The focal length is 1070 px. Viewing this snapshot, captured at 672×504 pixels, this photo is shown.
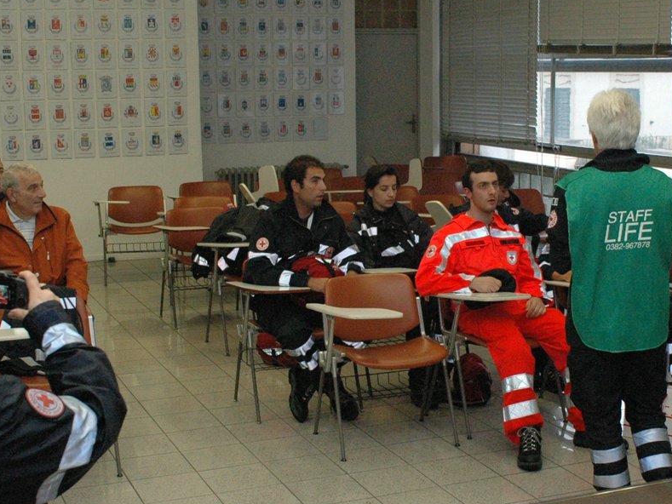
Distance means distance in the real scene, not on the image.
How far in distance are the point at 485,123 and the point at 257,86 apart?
251 cm

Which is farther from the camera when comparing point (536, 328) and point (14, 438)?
point (536, 328)

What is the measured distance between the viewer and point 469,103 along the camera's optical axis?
11830mm

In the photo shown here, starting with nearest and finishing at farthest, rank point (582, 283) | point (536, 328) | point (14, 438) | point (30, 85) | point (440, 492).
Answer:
1. point (14, 438)
2. point (582, 283)
3. point (440, 492)
4. point (536, 328)
5. point (30, 85)

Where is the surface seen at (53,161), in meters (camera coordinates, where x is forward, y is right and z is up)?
(10.36, -2.71, 0.87)

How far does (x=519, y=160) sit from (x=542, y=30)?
1.41 metres

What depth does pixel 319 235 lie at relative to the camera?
5.80m

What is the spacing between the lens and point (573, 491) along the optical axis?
450cm

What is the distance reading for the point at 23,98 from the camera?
10.2 meters

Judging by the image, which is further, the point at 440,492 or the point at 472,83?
the point at 472,83

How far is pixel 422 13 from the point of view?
40.9ft

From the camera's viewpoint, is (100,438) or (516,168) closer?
(100,438)

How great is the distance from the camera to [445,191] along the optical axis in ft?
32.4

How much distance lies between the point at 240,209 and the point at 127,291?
292 cm

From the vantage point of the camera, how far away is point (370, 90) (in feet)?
41.4

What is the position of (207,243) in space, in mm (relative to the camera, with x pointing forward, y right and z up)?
(6423, -768, 53)

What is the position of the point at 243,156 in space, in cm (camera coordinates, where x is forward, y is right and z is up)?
(1175, -101, 105)

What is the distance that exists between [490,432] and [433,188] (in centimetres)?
490

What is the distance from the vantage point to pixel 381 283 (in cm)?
522

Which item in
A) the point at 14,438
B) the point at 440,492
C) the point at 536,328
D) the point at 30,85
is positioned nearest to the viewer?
the point at 14,438

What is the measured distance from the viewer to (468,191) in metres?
5.67

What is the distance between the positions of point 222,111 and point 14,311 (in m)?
9.71

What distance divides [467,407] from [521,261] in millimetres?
811
